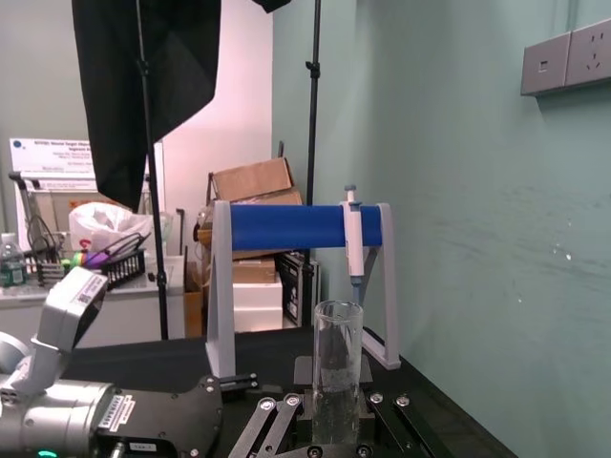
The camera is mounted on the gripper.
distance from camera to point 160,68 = 1.09 m
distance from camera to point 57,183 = 2.42 m
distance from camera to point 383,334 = 1.25 m
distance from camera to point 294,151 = 2.19 m
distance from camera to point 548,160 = 0.70 m
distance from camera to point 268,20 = 2.54 m
